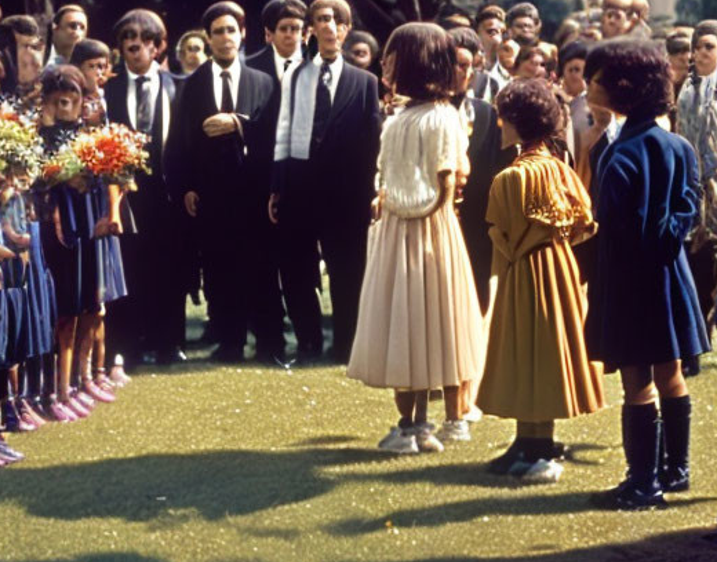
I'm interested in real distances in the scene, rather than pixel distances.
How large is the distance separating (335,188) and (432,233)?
298cm

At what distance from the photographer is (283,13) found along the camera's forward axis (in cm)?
1132

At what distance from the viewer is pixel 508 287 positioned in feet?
25.3

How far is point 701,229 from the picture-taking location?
1016 cm

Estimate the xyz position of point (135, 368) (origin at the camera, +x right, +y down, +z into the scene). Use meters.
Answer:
(-1.57, 0.61, 11.34)

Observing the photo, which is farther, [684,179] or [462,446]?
[462,446]

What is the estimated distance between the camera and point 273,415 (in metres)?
9.56

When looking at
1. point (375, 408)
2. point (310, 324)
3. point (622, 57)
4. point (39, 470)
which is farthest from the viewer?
point (310, 324)

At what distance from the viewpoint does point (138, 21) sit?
36.9 feet

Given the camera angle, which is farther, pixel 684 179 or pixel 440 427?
pixel 440 427

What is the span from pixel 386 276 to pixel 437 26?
133 centimetres

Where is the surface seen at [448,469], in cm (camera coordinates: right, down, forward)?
(45, 94, 802)

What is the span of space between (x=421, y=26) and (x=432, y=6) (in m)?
17.5

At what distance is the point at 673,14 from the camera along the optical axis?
5297cm

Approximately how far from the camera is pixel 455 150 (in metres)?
8.20

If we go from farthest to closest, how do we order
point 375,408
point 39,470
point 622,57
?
1. point 375,408
2. point 39,470
3. point 622,57

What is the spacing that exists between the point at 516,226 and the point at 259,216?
421 centimetres

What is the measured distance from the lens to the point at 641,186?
22.6 feet

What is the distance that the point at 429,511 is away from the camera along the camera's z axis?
23.4 feet

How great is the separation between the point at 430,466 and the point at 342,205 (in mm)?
3486

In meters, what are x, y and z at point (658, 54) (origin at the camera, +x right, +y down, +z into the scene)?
(1.32, -1.00, 6.99)

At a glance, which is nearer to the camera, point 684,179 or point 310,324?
point 684,179

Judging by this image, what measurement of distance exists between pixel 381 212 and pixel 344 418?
5.03 feet
